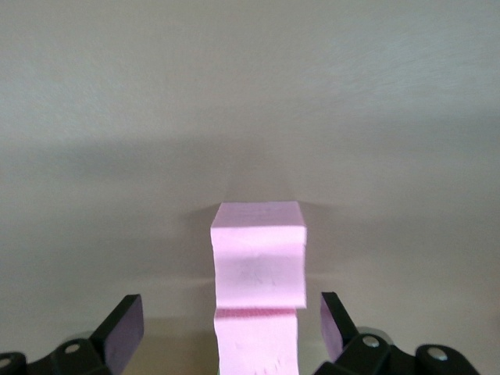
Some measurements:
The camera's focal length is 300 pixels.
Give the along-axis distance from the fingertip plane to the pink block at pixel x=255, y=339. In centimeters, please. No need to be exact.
Looks like 5cm.
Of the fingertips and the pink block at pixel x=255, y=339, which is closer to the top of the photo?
The fingertips are nearer the top of the photo than the pink block at pixel x=255, y=339.
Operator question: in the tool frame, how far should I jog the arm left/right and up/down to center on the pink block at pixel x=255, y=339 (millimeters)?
The gripper should go 14mm right and 56mm down.
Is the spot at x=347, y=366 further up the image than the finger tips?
No.
